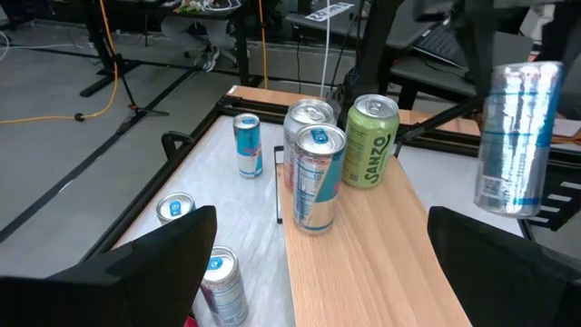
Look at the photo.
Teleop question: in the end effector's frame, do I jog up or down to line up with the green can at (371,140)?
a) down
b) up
a) down
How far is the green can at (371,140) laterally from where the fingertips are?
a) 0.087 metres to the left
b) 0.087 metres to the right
b) 0.087 metres to the right
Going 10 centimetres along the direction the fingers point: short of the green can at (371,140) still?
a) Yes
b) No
a) Yes
